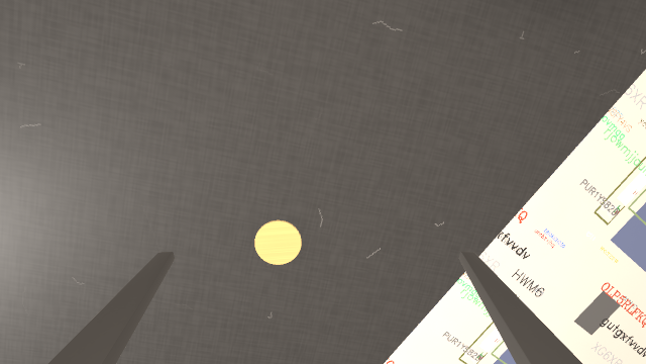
### Determine the distance from the spot at 466,281 to the coin at 278,242. [m] Use a full sentence.
The actual distance between the spot at 466,281 and the coin at 278,242 is close to 0.115 m.

### What's the distance from my viewpoint to the coin at 278,242 in m? Use a full sentence.
The range from the camera to the coin at 278,242 is 0.178 m.

### Relative to the camera, is the spot at 98,9 farther off than the spot at 466,281? True or false?
False

### In this picture, how far from the camera is the spot at 66,115 in m? Use a full sentence.
In camera coordinates, the spot at 66,115 has a depth of 0.157 m.

